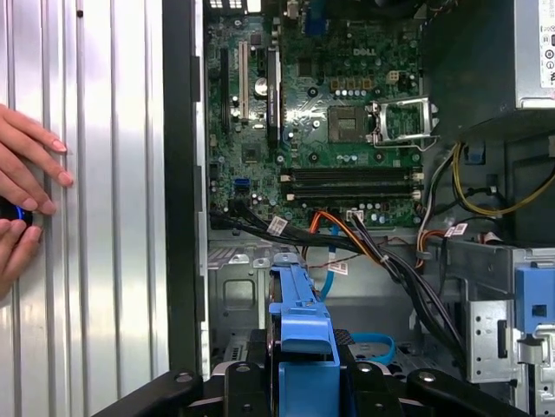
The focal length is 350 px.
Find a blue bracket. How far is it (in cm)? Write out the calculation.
Pixel: (534, 301)
Edge pixels: (535, 268), (535, 330)
Apparent size = 330 - 268 = 62 px
Physical size ≈ 4.5 cm
Distance from the camera = focal length * physical size / apparent size = 350 * 4.5 / 62 = 25.4 cm
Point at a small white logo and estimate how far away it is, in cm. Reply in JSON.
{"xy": [357, 51], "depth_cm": 39.4}
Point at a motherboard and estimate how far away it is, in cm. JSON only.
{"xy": [293, 82], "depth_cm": 39.3}
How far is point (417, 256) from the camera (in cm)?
38.0
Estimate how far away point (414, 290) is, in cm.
31.5
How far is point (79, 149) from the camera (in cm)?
40.3
